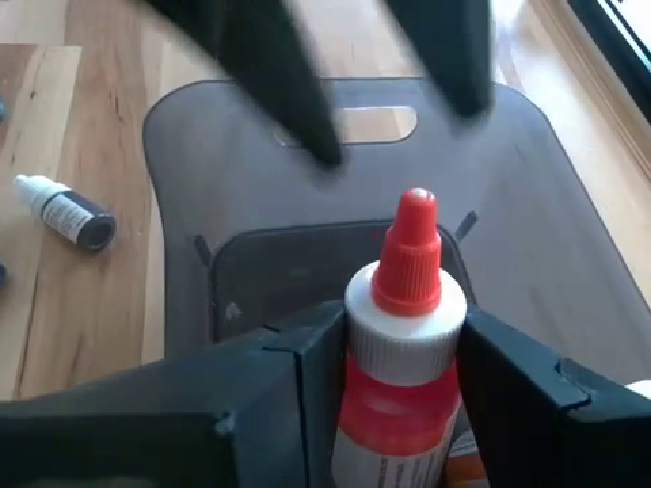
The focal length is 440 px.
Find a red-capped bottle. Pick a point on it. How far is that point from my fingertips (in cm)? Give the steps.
Where the fingertips would meet: pixel (405, 319), depth: about 10.9 cm
Red-capped bottle: pixel (404, 296), depth: about 8.8 cm
Forward = object depth - fingertip depth = 8.8 - 10.9 = -2.1 cm
Right of the fingertips: about -0.2 cm
Down from the fingertips: about -0.8 cm
Total distance = sqrt(forward^2 + right^2 + down^2) = sqrt((-2.1)^2 + (-0.2)^2 + (-0.8)^2) = 2.3 cm
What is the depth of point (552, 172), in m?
0.262
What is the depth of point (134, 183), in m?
0.214
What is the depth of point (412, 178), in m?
0.238
